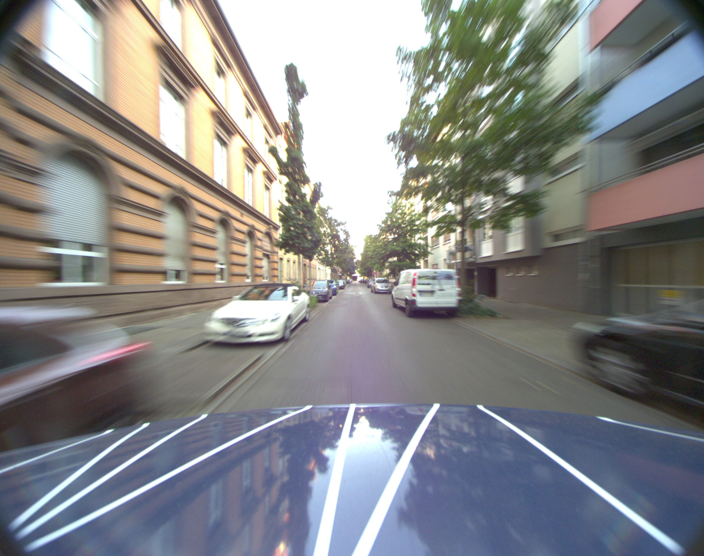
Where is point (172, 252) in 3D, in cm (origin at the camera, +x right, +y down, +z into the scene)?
(-684, -106, 936)

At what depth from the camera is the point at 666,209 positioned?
5.63 meters

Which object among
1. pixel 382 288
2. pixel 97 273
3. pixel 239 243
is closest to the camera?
pixel 97 273

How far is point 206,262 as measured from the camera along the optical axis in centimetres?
1079

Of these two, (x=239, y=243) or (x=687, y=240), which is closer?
(x=687, y=240)

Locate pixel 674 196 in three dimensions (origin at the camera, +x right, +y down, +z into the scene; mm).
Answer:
(7138, -1878, 5501)

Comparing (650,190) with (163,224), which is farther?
(163,224)

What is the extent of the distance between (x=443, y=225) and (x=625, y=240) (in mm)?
6080

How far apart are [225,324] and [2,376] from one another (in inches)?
160

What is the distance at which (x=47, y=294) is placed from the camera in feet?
18.0

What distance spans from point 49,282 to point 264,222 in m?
12.7

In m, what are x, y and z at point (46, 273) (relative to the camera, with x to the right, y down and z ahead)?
(-6.45, -0.15, 5.20)

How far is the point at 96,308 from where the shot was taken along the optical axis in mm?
6218

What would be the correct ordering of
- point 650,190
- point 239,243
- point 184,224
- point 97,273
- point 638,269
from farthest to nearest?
point 239,243
point 184,224
point 638,269
point 97,273
point 650,190

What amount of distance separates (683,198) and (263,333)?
9.56 meters

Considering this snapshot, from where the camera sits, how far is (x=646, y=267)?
7.44 metres

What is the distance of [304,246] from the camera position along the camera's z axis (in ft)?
36.5

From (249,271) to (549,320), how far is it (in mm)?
15696

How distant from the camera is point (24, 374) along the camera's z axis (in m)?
1.47

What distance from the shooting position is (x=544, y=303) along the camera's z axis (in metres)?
10.9

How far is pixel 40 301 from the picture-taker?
5.10 metres

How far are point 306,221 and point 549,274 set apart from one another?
10.9 meters

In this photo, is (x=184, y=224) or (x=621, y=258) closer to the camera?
(x=621, y=258)
